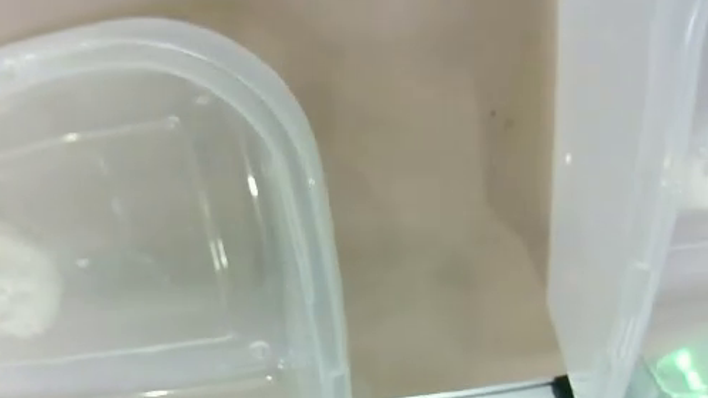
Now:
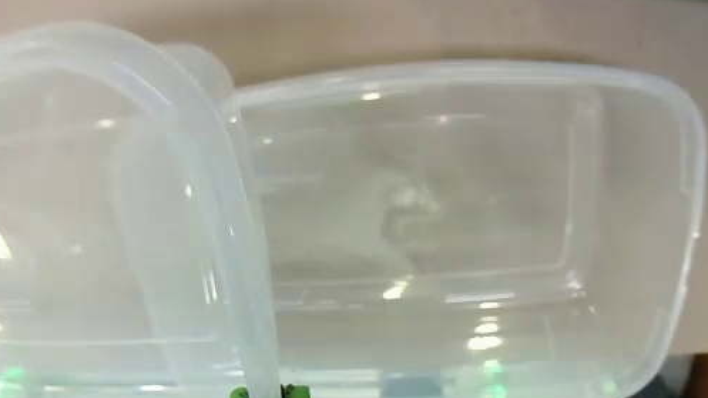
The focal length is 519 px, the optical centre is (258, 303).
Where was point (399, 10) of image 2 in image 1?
out of view
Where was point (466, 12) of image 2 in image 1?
out of view
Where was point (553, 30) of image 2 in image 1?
out of view
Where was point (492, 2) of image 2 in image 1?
out of view
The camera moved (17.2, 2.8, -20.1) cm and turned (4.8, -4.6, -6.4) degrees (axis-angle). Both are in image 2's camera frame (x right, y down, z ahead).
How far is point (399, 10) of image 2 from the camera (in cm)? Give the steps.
Same point in image 1: out of view, so can't triangulate
Estimated depth ~ 27.7 cm
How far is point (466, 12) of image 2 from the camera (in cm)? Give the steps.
Same point in image 1: out of view, so can't triangulate
Estimated depth ~ 26.8 cm
